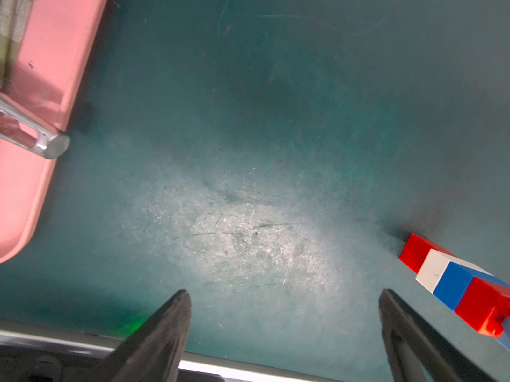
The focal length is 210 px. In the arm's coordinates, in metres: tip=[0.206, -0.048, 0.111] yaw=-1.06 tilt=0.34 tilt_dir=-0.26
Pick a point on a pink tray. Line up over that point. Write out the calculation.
Pink tray: pixel (62, 23)
Where the gripper would land: (257, 220)
Gap right in the picture ≈ -0.114 m
Gap up in the picture ≈ 0.133 m
Picture right, in the arm's axes = (cos(yaw), sin(yaw)) = (cos(-1.06), sin(-1.06)) = (0.489, -0.872)
Picture up, in the arm's axes = (-sin(yaw), cos(yaw)) = (0.872, 0.489)
Move = gap right * picture right + gap up * picture up = -0.114 * (0.489, -0.872) + 0.133 * (0.872, 0.489) = (0.060, 0.164) m
Target = tip + move = (0.206, -0.048) + (0.060, 0.164) = (0.266, 0.116) m
Length of the move = sqrt(0.060^2 + 0.164^2) = 0.175 m
Lined up to begin with (within 0.02 m)? 0.175 >= 0.02, so no
